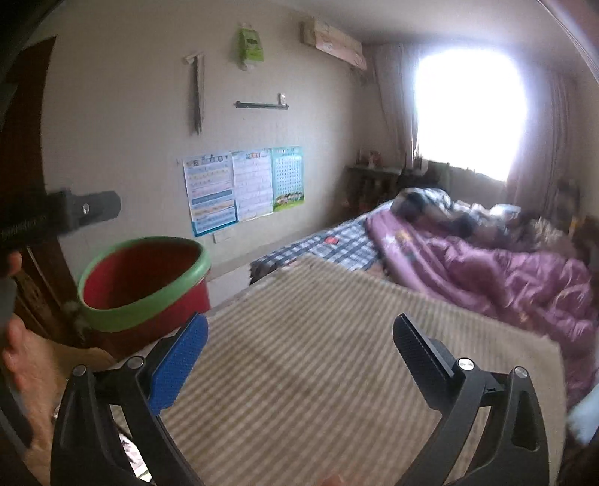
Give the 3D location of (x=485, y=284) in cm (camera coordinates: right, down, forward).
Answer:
(76.1, 13.3, 71.3)

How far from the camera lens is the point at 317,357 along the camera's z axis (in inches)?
9.28

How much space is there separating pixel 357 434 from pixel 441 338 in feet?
0.549

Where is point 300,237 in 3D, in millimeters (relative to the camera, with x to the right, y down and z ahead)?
(-1, -155, 2438)

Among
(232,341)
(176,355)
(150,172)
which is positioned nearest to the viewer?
(176,355)

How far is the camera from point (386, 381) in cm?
20.1

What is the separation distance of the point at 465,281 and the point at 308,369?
0.884 meters

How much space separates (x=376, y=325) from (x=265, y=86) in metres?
1.962

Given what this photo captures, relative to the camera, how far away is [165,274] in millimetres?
408

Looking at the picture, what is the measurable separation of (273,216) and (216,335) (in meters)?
1.875

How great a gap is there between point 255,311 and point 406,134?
2.732 metres

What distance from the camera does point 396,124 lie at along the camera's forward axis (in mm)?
2286

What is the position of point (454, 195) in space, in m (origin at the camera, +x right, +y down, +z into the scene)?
(1.796, -0.660, 2.189)

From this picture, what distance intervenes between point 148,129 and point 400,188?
95.57 inches

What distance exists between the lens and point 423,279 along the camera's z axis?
875 millimetres

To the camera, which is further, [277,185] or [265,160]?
[277,185]

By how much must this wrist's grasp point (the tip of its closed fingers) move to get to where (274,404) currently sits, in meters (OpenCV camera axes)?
(-0.025, 0.108, 0.053)

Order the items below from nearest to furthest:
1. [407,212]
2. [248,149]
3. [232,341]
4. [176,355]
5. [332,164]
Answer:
[176,355]
[232,341]
[407,212]
[248,149]
[332,164]

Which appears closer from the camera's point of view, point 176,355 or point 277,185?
point 176,355

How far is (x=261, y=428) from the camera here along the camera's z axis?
15.9cm

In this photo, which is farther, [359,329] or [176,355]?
[359,329]

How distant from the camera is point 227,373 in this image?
0.211 m

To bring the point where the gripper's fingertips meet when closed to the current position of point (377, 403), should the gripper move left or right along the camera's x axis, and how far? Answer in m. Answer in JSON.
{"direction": "right", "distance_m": 0.073}

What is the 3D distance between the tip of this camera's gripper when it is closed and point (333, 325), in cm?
16.9

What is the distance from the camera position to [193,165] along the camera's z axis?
54.37 inches

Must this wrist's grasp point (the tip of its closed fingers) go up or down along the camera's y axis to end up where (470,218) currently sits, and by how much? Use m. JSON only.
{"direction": "up", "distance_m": 0.242}

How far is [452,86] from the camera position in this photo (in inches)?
65.56
